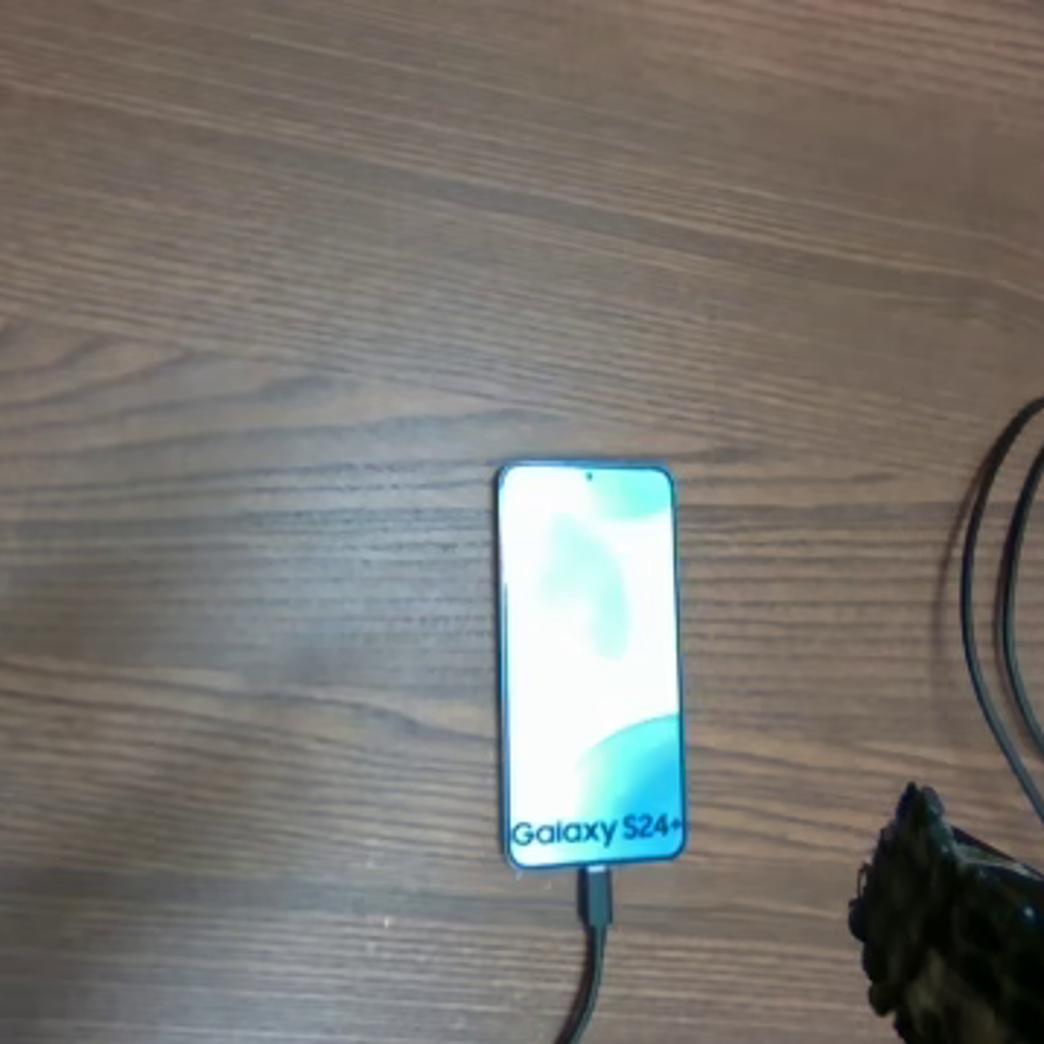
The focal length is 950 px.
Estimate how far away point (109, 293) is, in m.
0.355
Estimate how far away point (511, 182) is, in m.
0.398
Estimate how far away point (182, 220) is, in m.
0.364
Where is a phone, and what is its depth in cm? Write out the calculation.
Position in the image: (593, 742)
Endpoints: (588, 463), (595, 863)
Apparent span = √((595 − 588)² + (863 − 463)²) = 400 px
Physical span ≈ 15.6 cm
Distance = focal length × physical span / apparent span = 950 × 15.6 / 400 = 37.0 cm
